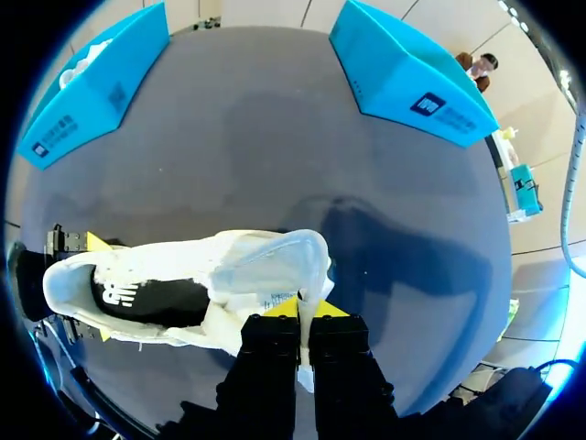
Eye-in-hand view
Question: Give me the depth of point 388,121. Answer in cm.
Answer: About 28.9 centimeters from the camera.

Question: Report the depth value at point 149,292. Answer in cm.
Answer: About 15.7 centimeters.

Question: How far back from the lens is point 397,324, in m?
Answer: It's 0.228 meters away.

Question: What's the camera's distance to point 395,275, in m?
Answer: It's about 0.238 meters away.

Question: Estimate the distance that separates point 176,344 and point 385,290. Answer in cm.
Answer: They're about 26.6 centimeters apart.

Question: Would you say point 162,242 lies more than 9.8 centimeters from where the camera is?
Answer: Yes.

